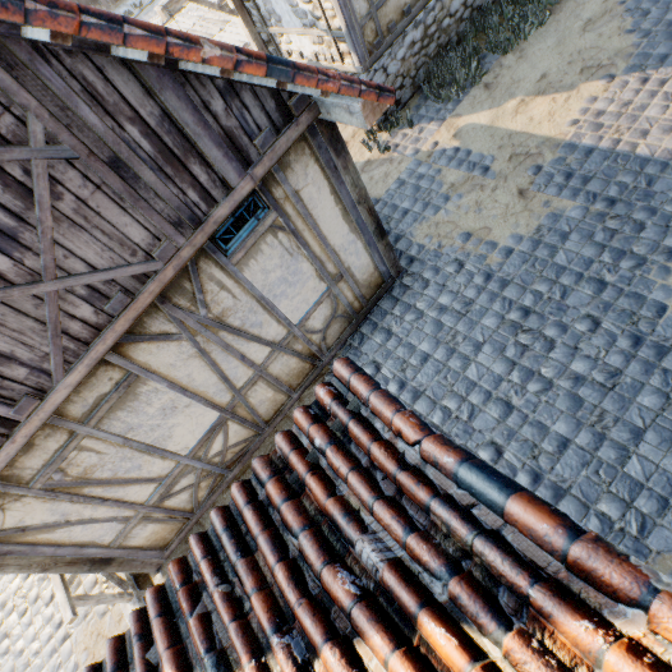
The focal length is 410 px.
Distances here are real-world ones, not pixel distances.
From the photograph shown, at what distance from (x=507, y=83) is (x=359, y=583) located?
8.70 m

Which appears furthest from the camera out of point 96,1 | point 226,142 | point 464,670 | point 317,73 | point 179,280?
point 96,1

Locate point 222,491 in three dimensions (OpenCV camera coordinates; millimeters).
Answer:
(-1679, 2328, 6023)

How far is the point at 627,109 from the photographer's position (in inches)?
245

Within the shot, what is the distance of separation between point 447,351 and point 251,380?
2.68 meters

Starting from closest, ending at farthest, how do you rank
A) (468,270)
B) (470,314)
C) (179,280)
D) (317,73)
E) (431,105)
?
(317,73) → (179,280) → (470,314) → (468,270) → (431,105)

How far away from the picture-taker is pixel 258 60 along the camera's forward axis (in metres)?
2.81

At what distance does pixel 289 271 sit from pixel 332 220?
832 millimetres

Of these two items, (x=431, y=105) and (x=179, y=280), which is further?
(x=431, y=105)

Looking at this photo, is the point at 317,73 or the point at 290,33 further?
the point at 290,33

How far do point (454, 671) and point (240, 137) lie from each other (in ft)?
12.7

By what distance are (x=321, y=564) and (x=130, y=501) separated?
14.0 feet

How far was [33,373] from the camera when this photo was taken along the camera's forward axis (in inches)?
133

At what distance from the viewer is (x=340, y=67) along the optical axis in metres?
8.08

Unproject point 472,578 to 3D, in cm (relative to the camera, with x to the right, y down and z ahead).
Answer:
(46, 81, 131)

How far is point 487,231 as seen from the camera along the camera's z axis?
6240mm

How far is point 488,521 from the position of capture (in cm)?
142

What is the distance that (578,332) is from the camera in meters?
4.97

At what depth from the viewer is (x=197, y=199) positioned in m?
3.64

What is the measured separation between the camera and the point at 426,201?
706cm

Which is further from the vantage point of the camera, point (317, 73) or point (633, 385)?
point (633, 385)

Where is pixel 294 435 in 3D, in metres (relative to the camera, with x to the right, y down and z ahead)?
(-0.25, 0.60, 2.42)

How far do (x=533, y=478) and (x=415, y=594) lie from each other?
12.0 ft
